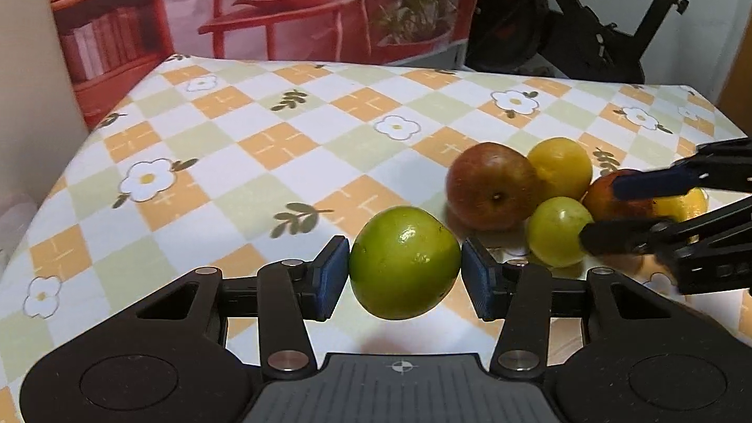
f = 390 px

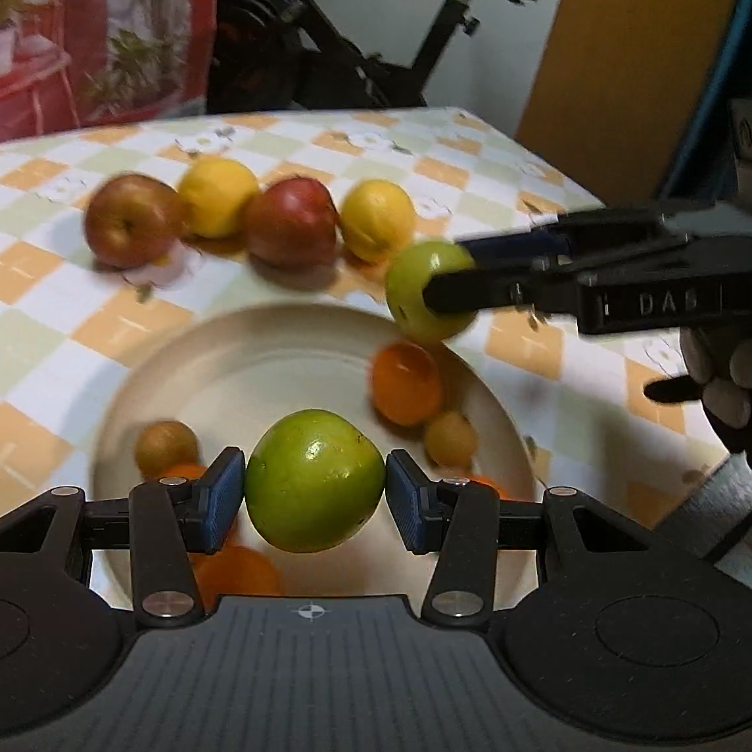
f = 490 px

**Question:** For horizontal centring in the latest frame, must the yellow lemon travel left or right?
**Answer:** right

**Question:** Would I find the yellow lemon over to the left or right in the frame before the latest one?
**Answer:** right

